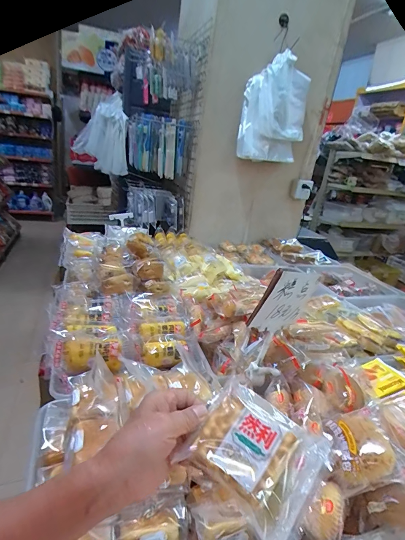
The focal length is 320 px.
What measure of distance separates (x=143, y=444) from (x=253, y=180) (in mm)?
944

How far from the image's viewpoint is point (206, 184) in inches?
43.70

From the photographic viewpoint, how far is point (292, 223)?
1256 millimetres

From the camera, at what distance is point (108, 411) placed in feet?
1.35

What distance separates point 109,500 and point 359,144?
5.699ft

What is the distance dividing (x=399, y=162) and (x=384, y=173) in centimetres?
8.5

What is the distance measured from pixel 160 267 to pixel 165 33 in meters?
0.48

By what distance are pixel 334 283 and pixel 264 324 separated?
601mm

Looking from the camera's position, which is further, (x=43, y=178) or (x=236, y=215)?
(x=43, y=178)

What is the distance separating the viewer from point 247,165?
3.299ft

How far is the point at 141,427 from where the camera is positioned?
0.27 m

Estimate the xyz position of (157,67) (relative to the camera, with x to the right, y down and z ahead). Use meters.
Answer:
(-0.091, -0.409, 0.647)

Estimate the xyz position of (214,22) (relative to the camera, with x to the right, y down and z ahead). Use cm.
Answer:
(2.3, -49.8, 64.4)

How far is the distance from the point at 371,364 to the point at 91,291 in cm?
63.5

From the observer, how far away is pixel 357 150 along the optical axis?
1580 millimetres

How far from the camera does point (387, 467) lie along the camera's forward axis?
1.263ft

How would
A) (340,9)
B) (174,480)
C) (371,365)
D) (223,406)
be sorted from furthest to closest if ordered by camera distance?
(340,9)
(371,365)
(174,480)
(223,406)

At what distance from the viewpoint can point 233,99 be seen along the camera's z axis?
0.84 meters

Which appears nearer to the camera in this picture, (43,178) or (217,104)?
(217,104)

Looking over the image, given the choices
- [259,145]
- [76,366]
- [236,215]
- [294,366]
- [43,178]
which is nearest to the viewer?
[76,366]

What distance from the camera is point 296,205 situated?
1200 mm

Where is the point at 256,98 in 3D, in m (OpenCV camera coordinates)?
(0.138, -0.441, 0.820)

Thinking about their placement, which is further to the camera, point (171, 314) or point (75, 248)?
point (75, 248)
